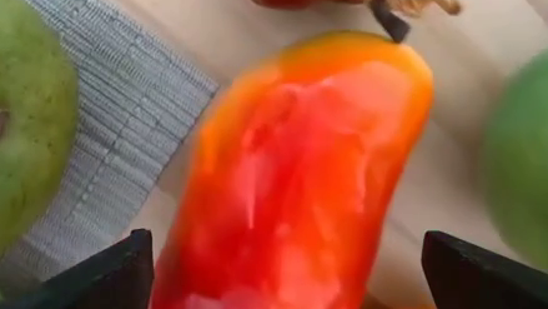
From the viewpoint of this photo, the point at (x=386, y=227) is 149 millimetres away.
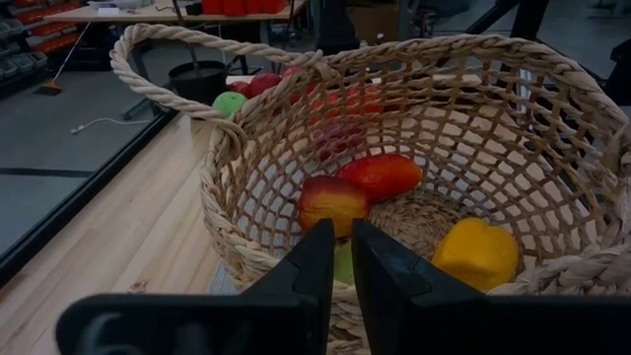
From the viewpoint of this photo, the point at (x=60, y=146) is 2463 millimetres away.
